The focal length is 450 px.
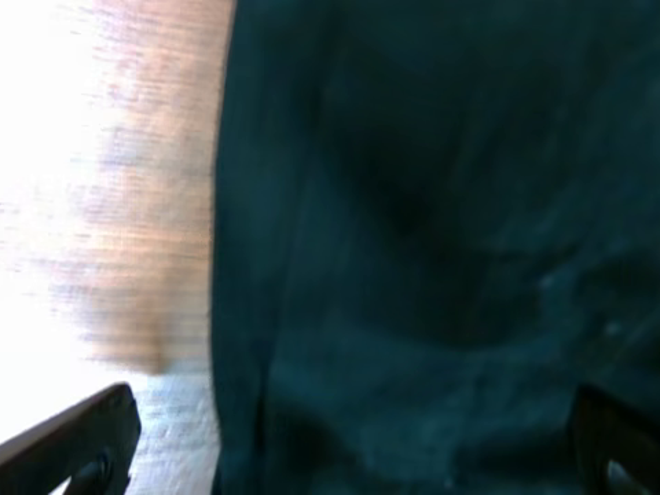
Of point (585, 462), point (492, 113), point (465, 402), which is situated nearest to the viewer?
point (585, 462)

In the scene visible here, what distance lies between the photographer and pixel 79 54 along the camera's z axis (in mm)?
89

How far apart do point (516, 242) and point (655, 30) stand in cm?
6.3

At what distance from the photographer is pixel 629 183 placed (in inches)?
4.71

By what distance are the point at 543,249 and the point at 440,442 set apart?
0.065 meters

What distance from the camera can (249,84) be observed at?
96mm

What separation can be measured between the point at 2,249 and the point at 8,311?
0.014 m

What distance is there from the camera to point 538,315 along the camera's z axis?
0.125 m

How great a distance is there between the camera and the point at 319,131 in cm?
10.1

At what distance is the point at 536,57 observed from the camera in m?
0.104

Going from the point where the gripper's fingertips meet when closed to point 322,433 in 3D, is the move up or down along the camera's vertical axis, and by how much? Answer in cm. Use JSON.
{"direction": "down", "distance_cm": 1.8}

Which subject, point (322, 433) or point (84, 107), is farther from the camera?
point (322, 433)

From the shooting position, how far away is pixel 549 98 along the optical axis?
10.8 centimetres

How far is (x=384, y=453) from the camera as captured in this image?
0.131m

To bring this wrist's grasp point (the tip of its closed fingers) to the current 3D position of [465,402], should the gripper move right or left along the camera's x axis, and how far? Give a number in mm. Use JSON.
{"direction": "right", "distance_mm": 35}

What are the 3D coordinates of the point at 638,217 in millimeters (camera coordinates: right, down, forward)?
(89, -9, 123)

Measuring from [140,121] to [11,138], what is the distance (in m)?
0.025

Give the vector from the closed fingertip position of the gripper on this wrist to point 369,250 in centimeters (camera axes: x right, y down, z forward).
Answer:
(0.5, -3.3, 1.7)

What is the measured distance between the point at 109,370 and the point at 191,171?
5.3 centimetres

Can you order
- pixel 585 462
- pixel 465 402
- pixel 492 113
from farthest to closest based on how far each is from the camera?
pixel 465 402 → pixel 492 113 → pixel 585 462

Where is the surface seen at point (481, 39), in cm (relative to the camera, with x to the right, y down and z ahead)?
(3.5, -4.8, 10.0)

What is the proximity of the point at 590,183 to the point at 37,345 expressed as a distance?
0.473 feet

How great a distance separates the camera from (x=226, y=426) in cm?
12.0

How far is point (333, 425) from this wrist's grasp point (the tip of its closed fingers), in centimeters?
3.3

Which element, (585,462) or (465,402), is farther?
(465,402)

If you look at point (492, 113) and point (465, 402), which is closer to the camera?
point (492, 113)

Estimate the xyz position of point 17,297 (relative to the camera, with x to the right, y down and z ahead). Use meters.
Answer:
(-0.068, 0.011, 0.101)
